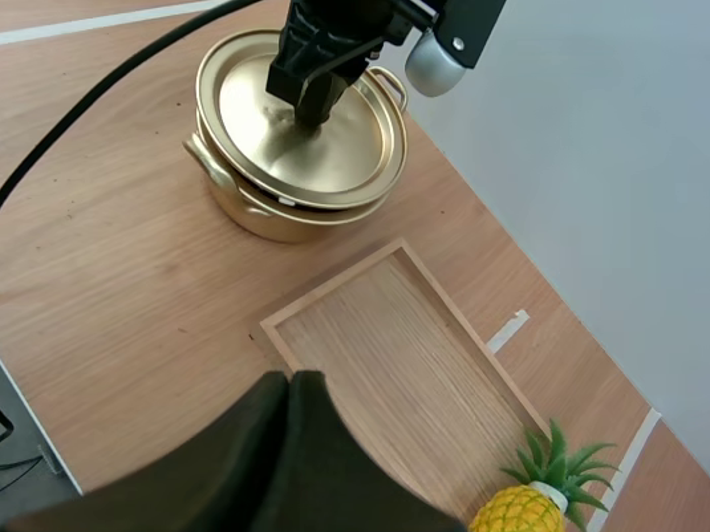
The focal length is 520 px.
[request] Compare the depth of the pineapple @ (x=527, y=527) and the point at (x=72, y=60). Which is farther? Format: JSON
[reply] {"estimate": "point at (x=72, y=60)"}
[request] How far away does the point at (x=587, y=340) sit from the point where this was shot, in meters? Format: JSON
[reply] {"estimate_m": 0.535}
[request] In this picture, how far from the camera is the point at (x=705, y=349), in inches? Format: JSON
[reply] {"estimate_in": 18.3}
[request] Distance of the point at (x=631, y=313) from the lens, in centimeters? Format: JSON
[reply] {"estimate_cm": 50.1}
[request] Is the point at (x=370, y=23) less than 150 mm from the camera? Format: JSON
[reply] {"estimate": false}
